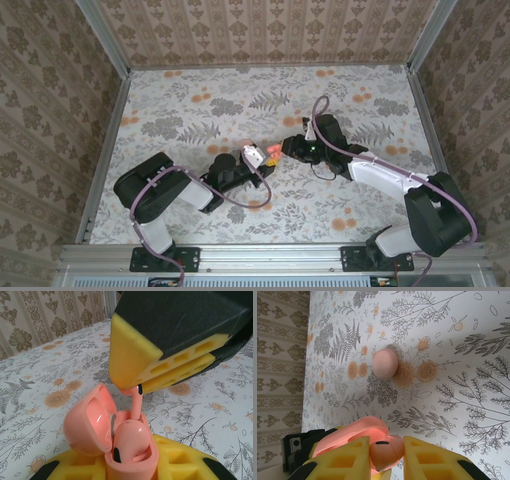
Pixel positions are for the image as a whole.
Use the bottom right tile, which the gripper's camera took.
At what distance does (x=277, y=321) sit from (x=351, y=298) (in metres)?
0.415

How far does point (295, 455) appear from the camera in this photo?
5.51 inches

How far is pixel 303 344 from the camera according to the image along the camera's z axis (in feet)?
2.178

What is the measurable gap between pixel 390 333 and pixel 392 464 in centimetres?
21.9

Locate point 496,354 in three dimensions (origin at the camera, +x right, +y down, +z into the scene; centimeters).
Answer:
(10.9, -3.0, 15.0)

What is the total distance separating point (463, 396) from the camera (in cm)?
17.0

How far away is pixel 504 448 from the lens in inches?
5.58

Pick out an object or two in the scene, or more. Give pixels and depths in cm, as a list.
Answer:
- floral tablecloth (462,370): 17.2 cm

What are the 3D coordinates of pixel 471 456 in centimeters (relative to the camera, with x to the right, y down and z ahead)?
(9.2, 7.5, 16.1)

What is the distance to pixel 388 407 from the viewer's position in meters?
0.256

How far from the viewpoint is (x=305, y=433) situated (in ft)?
0.560

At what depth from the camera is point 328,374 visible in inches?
17.31

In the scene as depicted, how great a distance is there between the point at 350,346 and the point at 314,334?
0.265 m

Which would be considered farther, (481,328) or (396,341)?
(396,341)

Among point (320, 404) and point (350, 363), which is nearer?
point (350, 363)

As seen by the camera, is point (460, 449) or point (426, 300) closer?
point (460, 449)

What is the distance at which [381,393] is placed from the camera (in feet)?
0.890

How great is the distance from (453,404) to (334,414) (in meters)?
0.309
